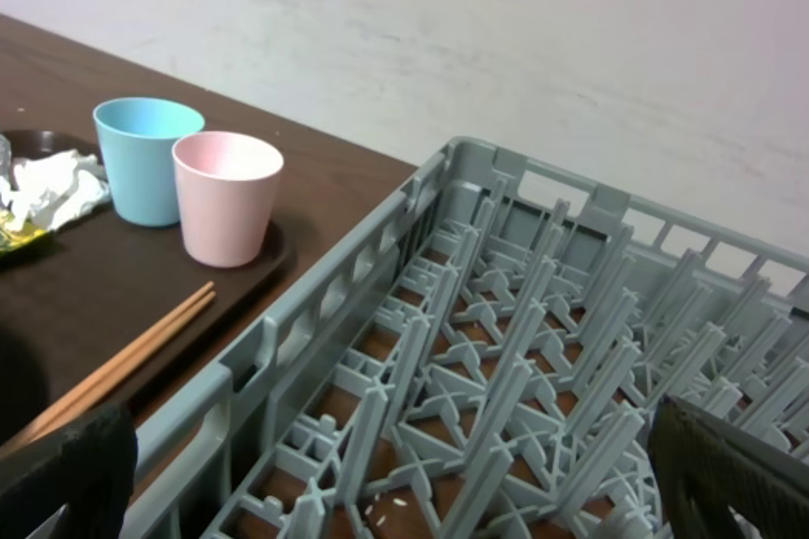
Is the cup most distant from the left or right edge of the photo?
right
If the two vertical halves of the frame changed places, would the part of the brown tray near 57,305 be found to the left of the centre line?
no
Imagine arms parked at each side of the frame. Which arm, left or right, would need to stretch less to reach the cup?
left
